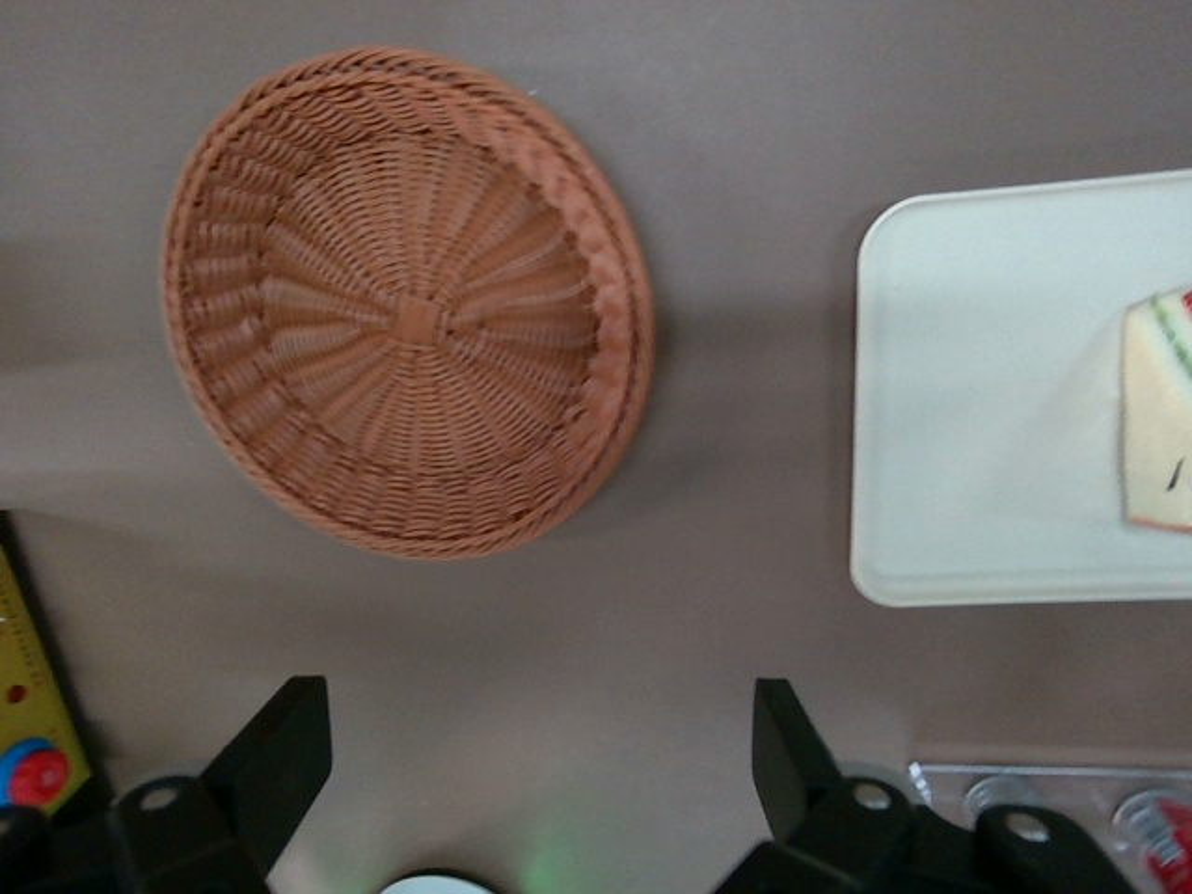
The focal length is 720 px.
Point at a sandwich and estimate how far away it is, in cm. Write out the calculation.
Location: (1157, 421)
Endpoints: (1156, 297), (1156, 526)
Apparent span = 526 - 297 = 229 px
True span ≈ 14.5 cm
Distance = focal length * true span / apparent span = 720 * 14.5 / 229 = 45.6 cm
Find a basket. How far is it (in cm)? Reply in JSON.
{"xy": [401, 306], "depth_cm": 45.1}
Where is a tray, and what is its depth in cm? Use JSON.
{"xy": [967, 373], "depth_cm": 44.2}
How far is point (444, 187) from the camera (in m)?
0.42
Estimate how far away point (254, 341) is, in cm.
46.6
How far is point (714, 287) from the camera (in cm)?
44.1
